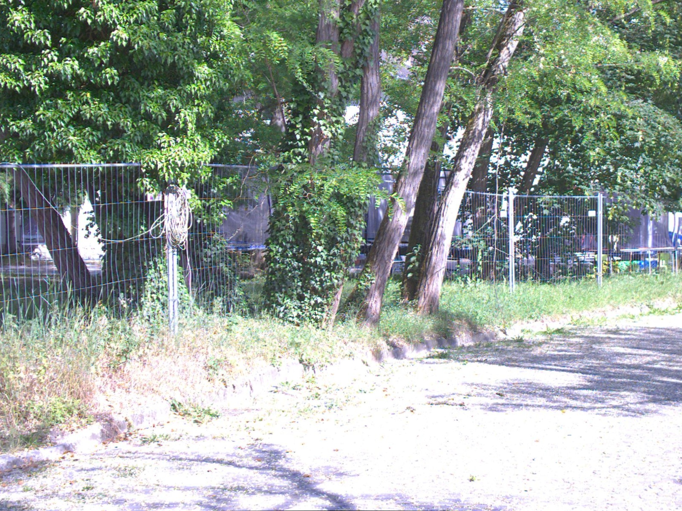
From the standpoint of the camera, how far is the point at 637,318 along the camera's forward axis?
75.7 ft

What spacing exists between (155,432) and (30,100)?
153 inches

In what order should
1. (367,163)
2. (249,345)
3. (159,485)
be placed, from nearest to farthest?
(159,485) < (249,345) < (367,163)

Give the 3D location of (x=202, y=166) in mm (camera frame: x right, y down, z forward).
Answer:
(-1323, -842, 13923)

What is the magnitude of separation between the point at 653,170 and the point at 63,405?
1804 cm

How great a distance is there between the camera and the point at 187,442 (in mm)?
10467

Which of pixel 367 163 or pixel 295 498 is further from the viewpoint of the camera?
pixel 367 163

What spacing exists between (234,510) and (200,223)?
851cm

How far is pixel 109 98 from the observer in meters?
13.4

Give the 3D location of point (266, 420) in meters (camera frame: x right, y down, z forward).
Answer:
(-0.60, 1.31, 11.66)

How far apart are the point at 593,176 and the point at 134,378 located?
18.3 m

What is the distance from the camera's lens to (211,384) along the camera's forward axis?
1262cm

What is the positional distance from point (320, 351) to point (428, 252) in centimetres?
476

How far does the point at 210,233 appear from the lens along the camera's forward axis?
1612 cm

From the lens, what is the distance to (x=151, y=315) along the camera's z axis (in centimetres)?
1512

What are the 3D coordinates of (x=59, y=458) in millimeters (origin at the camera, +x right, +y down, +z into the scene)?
(-1927, 1384, 9979)

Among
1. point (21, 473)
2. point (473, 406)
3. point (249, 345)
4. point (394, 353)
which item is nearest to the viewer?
point (21, 473)

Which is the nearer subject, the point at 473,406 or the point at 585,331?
the point at 473,406

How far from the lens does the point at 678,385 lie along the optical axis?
14.0m

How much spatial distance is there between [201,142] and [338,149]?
205 centimetres

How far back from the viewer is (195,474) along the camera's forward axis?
9074mm

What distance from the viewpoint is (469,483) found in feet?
28.6

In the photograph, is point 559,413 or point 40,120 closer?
point 559,413
